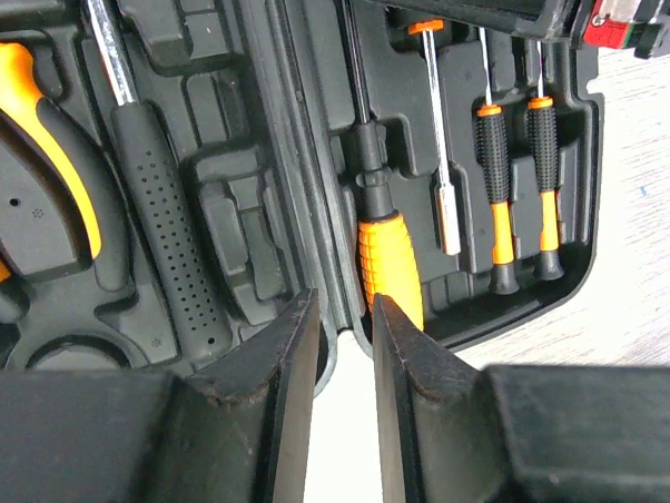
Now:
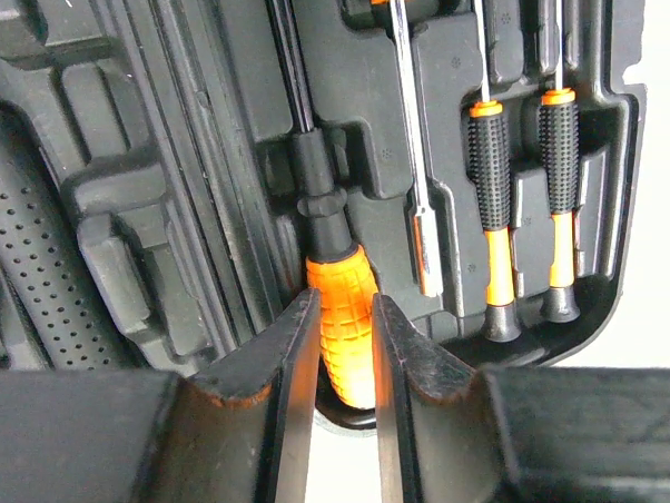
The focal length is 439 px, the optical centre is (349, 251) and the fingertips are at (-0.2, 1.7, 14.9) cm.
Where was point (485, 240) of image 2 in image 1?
[491, 211]
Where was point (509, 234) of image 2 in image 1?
[508, 206]
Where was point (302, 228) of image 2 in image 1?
[359, 196]
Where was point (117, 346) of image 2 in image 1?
[214, 290]
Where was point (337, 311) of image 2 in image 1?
[382, 261]
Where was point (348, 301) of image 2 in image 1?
[390, 254]
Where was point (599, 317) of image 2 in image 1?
[579, 275]
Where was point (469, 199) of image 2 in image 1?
[478, 178]
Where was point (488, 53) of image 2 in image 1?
[490, 70]
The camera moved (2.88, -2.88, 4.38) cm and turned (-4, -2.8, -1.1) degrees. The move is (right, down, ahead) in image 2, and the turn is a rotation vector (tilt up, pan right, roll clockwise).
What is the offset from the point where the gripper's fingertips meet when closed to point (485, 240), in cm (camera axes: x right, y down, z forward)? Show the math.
Same point in image 1: (491, 211)
Lens distortion: small
Corrected for the turn = (491, 211) rotated by (4, 2.8, 1.1) degrees = (518, 182)
Parallax in y = 182 - 240 = -58 px
Pixels from centre = 182 - 251 = -69 px
Depth = (focal length * move down - pixels from centre * move ahead) / parallax = (439 * (-2.88) - (-69) * 4.38) / (-58) = (-1264.32 - (-302.22)) / (-58) = -962.1 / (-58) = 16.6 cm
Right of the camera = (x - centre x) * depth / focal length = (485 - 349) * 16.6 / 439 = 5.1 cm
Down from the camera = (y - centre y) * depth / focal length = (240 - 251) * 16.6 / 439 = -0.4 cm
Offset = (right, down, depth) - fingertips = (5.1, -0.4, 16.6) - (-0.2, 1.7, 14.9) = (5.3, -2.1, 1.7) cm
Between the fingers? no
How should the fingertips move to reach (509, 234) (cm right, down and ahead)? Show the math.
Same point in image 1: (508, 206)
Lens distortion: small
Corrected for the turn = (508, 206) rotated by (4, 2.8, 1.1) degrees = (536, 177)
Parallax in y = 177 - 234 = -57 px
Pixels from centre = 177 - 251 = -74 px
Depth = (focal length * move down - pixels from centre * move ahead) / parallax = (439 * (-2.88) - (-74) * 4.38) / (-57) = (-1264.32 - (-324.12)) / (-57) = -940.2 / (-57) = 16.5 cm
Right of the camera = (x - centre x) * depth / focal length = (509 - 349) * 16.5 / 439 = 6.0 cm
Down from the camera = (y - centre y) * depth / focal length = (234 - 251) * 16.5 / 439 = -0.6 cm
Offset = (right, down, depth) - fingertips = (6.0, -0.6, 16.5) - (-0.2, 1.7, 14.9) = (6.2, -2.3, 1.6) cm
Between the fingers? no
